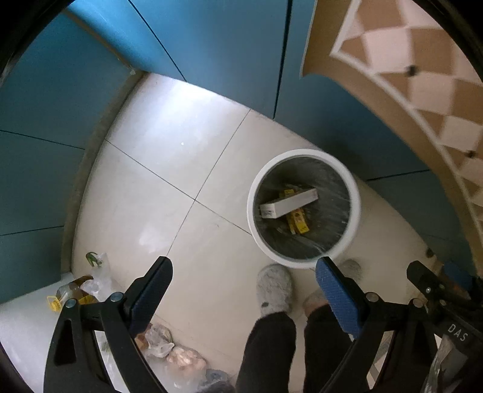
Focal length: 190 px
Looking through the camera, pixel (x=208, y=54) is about 30.5cm away.
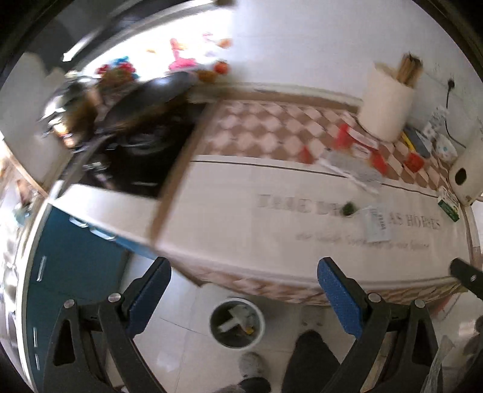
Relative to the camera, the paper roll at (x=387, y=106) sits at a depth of 33.2cm.
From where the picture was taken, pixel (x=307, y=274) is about 28.1cm away.
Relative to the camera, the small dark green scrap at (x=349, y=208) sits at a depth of 32.6cm.
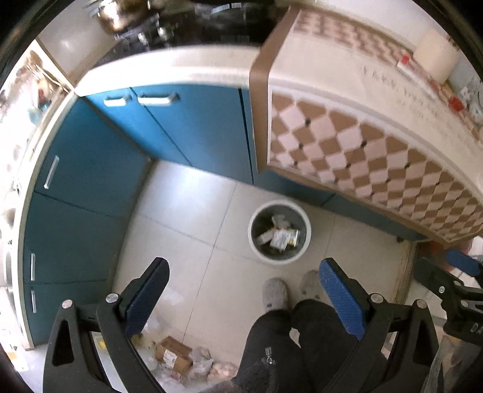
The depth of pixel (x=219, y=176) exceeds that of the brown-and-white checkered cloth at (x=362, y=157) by 78.7cm.
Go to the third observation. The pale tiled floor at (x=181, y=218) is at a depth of 107.5cm.
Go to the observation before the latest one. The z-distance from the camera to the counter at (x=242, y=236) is 32.7cm.
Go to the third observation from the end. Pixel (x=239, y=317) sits 68.4cm from the camera.
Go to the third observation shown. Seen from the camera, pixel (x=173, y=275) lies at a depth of 100.0cm.
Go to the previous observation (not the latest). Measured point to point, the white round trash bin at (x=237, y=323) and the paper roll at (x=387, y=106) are 104.0cm apart.
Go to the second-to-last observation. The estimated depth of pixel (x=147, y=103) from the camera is 49.2cm.
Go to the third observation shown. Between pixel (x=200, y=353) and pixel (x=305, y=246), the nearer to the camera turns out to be pixel (x=305, y=246).
